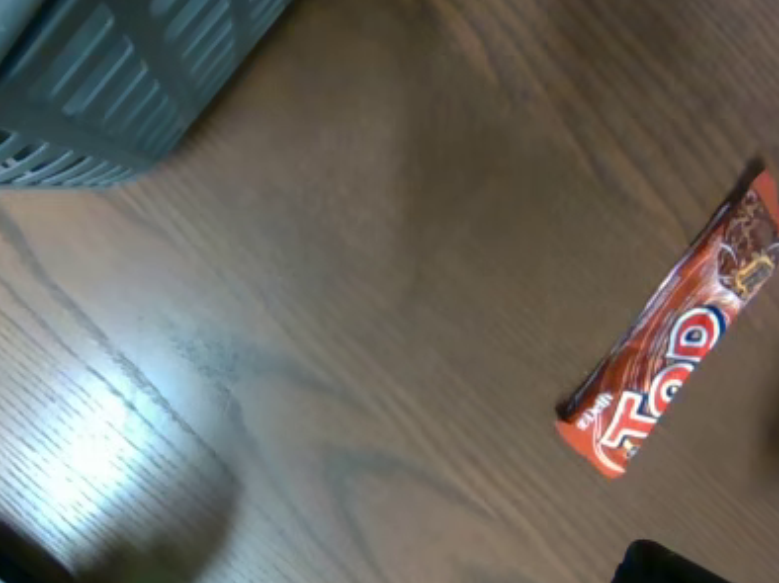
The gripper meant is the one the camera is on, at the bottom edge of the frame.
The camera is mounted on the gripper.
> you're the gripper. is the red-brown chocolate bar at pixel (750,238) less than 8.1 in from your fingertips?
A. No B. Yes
A.
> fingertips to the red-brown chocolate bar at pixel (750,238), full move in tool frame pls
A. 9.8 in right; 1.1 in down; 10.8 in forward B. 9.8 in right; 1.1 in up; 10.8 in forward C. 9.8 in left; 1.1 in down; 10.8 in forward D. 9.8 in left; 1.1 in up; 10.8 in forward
A.
